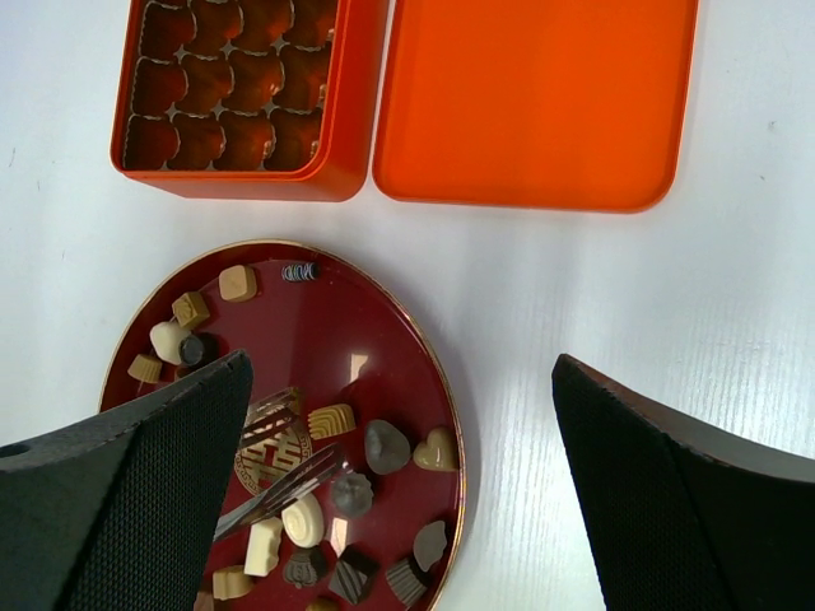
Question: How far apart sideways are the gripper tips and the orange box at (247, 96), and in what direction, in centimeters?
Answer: Roughly 11.0 cm to the left for the orange box at (247, 96).

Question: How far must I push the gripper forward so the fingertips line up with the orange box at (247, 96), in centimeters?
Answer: Around 24.8 cm forward.

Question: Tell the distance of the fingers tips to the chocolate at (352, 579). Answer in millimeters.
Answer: 227 mm.

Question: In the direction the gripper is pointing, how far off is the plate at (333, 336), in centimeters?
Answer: That'd be 12.4 cm.

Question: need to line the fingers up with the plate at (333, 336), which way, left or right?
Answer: Left!

